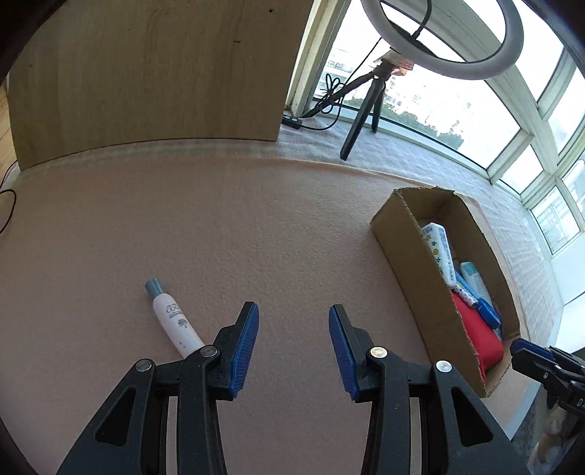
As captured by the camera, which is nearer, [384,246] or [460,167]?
[384,246]

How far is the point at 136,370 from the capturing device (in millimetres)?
60

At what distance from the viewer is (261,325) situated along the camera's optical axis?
0.182 m

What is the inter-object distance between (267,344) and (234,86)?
12.31 inches

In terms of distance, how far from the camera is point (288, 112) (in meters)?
0.388

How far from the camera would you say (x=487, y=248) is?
25.0 centimetres

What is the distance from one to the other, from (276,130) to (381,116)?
0.342m

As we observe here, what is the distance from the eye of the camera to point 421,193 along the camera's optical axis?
0.254 metres

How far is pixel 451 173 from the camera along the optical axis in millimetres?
505

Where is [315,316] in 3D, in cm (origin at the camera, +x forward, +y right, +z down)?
(19.9, 2.0, 6.1)

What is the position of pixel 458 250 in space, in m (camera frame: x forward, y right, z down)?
(0.297, 0.268, 0.003)

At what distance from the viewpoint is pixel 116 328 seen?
140 mm

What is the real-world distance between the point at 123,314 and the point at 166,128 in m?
0.260

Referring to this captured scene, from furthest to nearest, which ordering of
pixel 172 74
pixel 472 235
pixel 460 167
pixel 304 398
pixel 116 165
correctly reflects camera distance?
pixel 460 167 > pixel 472 235 > pixel 116 165 > pixel 172 74 > pixel 304 398

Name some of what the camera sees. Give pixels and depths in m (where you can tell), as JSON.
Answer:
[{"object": "grey cap", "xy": [155, 287], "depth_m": 0.159}, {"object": "wooden panel", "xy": [146, 69]}]

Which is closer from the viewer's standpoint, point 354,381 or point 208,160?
point 354,381

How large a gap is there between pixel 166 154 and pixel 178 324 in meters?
0.233

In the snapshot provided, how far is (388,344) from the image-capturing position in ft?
0.657
